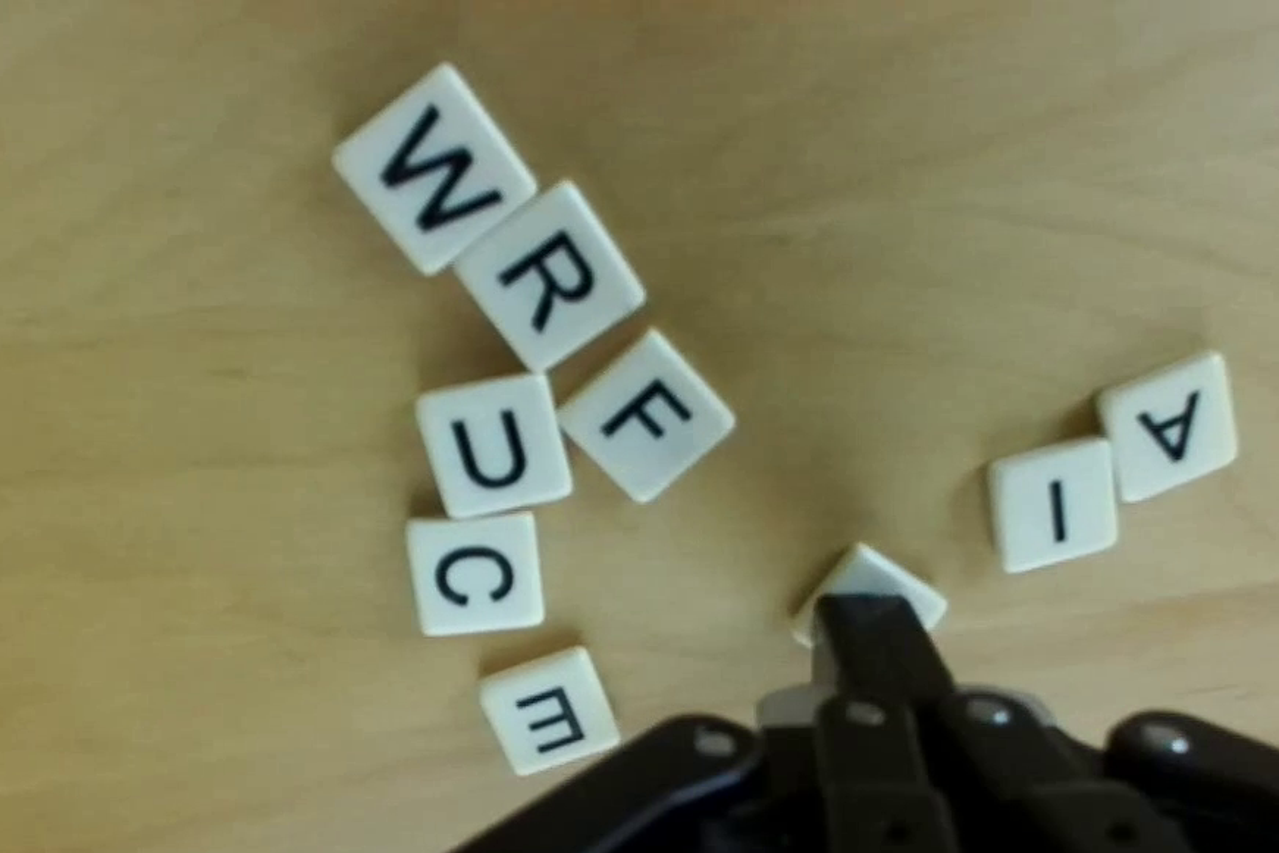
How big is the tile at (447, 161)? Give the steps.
True span ≈ 1.9 cm
Opposite edges: (376, 218), (495, 124)
Span in pixels = √((495 − 376)² + (218 − 124)²) = 152 px
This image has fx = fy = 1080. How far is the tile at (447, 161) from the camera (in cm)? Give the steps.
Depth = focal length × true span ÷ span in pixels = 1080 × 1.9 ÷ 152 = 13.5 cm
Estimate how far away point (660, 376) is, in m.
0.149
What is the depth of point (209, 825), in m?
0.178
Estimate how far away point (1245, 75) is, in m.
0.144
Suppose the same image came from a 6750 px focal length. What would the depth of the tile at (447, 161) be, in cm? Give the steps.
Depth = focal length × true span ÷ span in pixels = 6750 × 1.9 ÷ 152 = 84.4 cm
